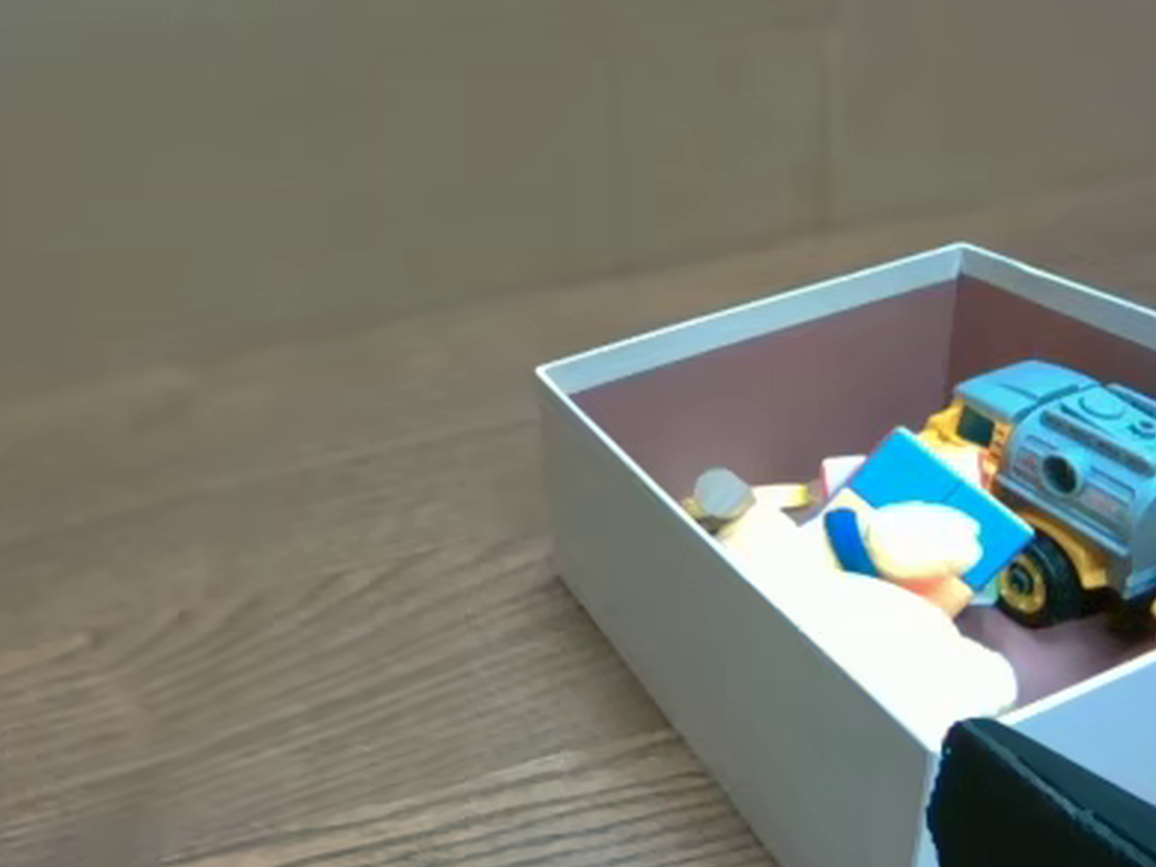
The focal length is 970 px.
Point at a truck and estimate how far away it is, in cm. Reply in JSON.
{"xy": [1115, 475], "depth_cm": 28.5}
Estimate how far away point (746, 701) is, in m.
0.248
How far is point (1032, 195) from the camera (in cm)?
64.5
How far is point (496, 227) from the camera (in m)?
0.604
